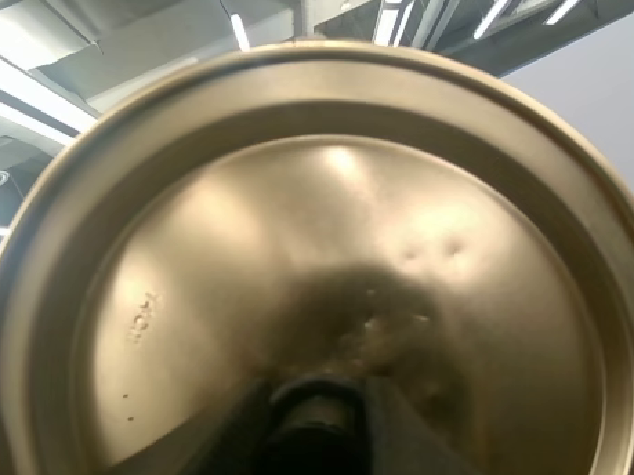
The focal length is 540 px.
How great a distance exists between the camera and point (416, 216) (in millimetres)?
146

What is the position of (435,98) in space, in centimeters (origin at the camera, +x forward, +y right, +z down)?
(14.1, 3.1, -3.7)

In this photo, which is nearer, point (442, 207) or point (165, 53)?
point (442, 207)

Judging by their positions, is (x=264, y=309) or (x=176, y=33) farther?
(x=176, y=33)

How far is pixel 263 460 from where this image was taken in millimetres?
109

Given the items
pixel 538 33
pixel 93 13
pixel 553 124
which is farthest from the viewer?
pixel 538 33

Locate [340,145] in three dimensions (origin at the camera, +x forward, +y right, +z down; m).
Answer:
(0.150, 0.007, -0.025)

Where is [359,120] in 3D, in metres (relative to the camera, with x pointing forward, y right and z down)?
(0.147, 0.012, -0.032)

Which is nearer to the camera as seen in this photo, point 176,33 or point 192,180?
point 192,180

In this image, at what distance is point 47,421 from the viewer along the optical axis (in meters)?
0.152

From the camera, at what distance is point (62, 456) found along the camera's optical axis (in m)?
0.152

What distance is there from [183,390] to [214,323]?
0.067 feet

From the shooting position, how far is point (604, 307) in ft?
0.449

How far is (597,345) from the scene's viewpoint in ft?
0.459

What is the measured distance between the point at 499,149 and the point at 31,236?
126mm

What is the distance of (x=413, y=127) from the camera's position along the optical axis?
0.475 feet

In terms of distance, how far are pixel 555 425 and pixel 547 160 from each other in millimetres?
73

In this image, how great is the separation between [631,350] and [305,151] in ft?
0.339

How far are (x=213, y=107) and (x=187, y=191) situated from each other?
0.024 meters

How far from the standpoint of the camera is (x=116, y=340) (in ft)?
0.509

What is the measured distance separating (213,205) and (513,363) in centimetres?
9.4

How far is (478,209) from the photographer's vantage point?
145 mm

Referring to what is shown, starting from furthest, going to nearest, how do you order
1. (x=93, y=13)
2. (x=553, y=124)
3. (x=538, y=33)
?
(x=538, y=33), (x=93, y=13), (x=553, y=124)
